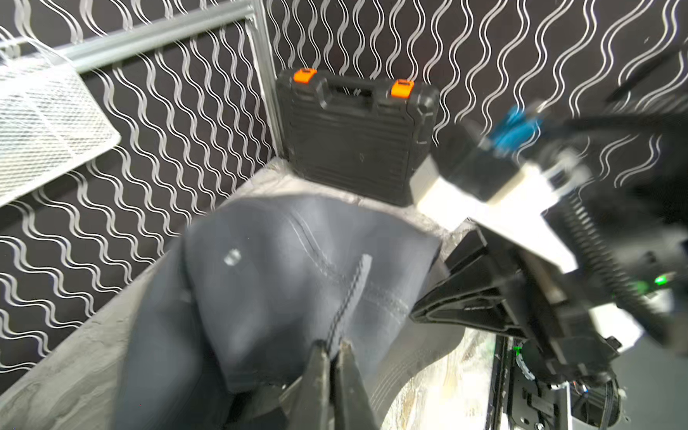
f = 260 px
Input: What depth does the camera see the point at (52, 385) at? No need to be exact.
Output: 43 cm.
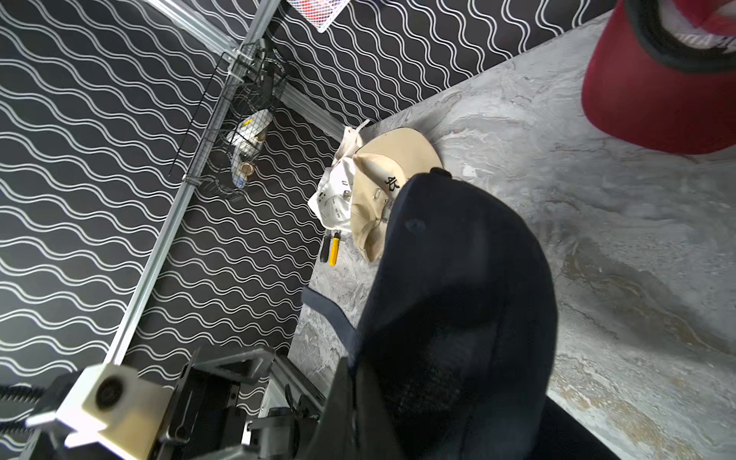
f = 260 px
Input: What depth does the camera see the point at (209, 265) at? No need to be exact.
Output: 69 cm.
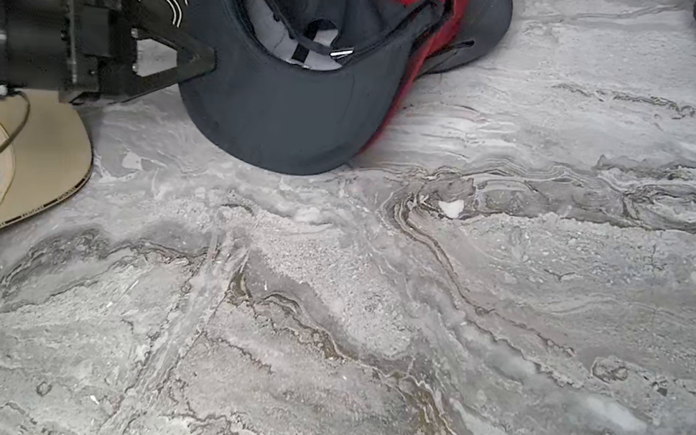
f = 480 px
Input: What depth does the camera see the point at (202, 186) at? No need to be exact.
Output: 50 cm.
